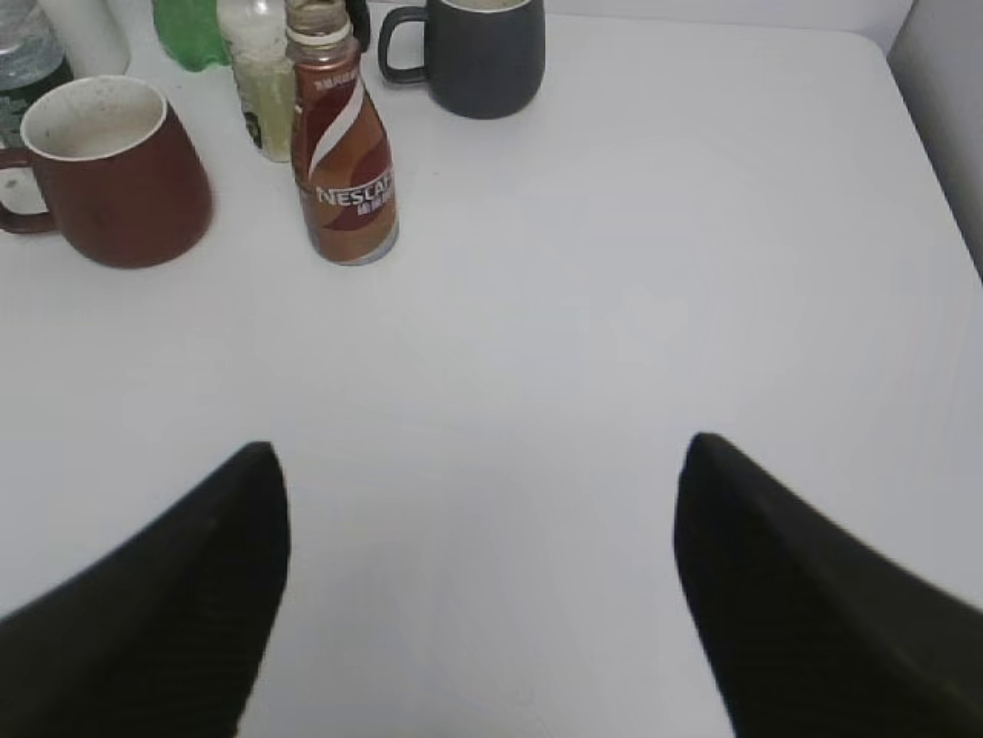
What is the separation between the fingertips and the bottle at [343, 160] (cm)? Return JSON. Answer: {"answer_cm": 31.3}
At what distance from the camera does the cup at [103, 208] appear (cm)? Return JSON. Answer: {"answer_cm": 40.8}
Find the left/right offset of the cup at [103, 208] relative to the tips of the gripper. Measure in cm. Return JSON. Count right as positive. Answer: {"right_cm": -20.0}
